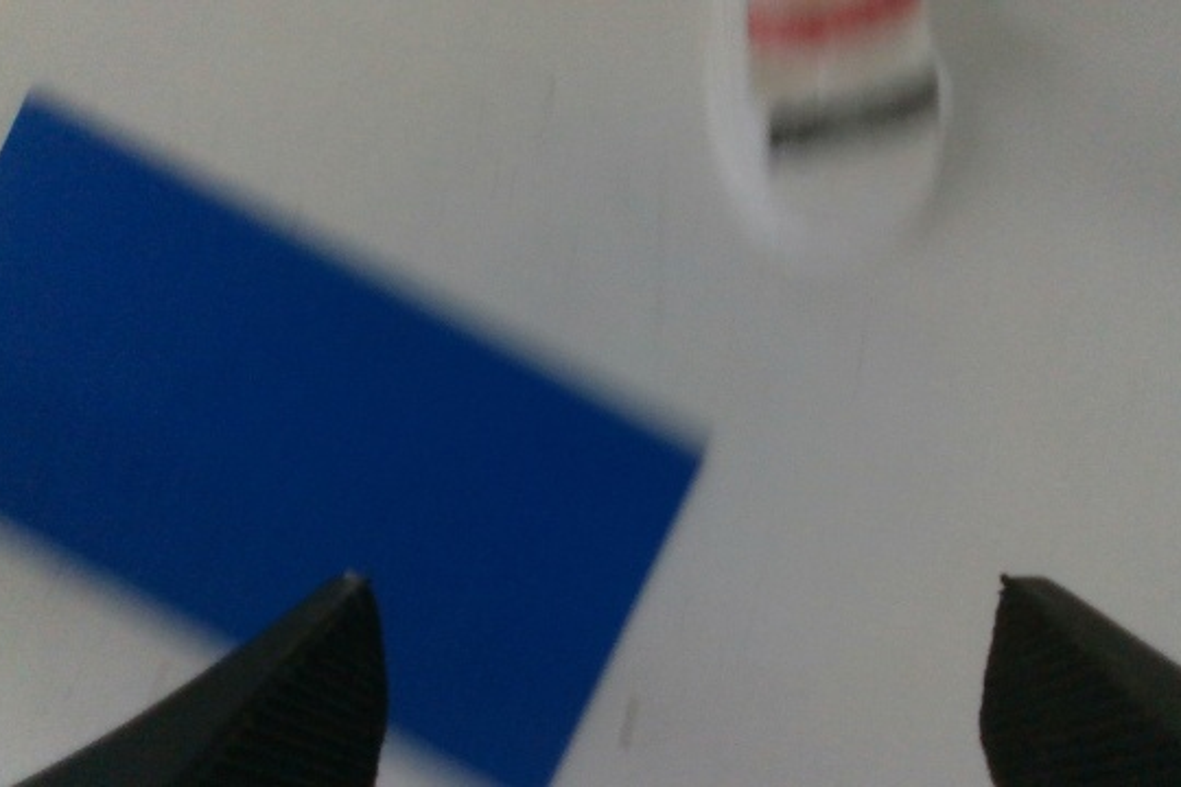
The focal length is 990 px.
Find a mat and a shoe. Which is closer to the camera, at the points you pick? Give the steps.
Mat: at (283, 416), depth ≈ 25.5 cm
Shoe: at (832, 90), depth ≈ 21.9 cm
Comparison: 21.9 < 25.5
Answer: shoe
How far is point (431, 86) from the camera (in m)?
0.259
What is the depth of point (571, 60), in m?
0.259
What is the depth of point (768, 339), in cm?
25.6
